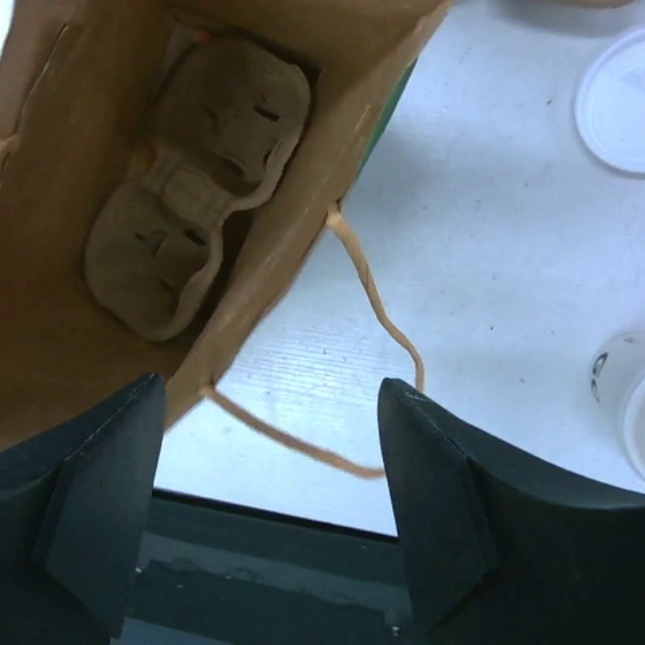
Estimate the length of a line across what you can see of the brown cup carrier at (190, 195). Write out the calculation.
Physical span ≈ 19.9 cm
Edges: (125, 324), (264, 50)
Span in pixels = √((264 − 125)² + (324 − 50)²) = 307 px
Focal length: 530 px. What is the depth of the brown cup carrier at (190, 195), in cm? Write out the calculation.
Depth = focal length × physical span ÷ span in pixels = 530 × 19.9 ÷ 307 = 34.4 cm
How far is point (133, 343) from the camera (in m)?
0.352
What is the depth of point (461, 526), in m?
0.083
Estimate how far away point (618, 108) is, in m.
0.346
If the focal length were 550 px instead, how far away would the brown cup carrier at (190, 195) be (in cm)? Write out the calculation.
Depth = focal length × physical span ÷ span in pixels = 550 × 19.9 ÷ 307 = 35.7 cm
